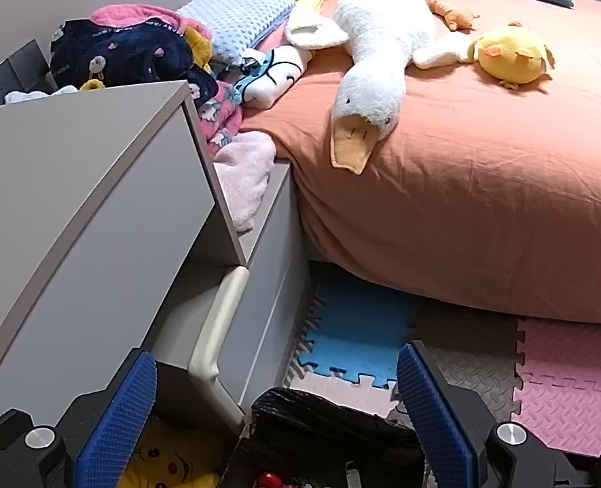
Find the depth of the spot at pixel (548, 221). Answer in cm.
It's about 72.3 cm away.
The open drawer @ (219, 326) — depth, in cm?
It's roughly 58.2 cm from the lens.
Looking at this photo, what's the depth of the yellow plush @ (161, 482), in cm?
Estimated at 71.7 cm.
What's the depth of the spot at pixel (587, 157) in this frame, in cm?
The camera is 68.9 cm from the spot at pixel (587, 157).
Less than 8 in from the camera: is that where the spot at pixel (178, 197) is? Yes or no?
no
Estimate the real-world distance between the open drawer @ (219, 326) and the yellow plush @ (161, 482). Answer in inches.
It comes to 16.8 in.
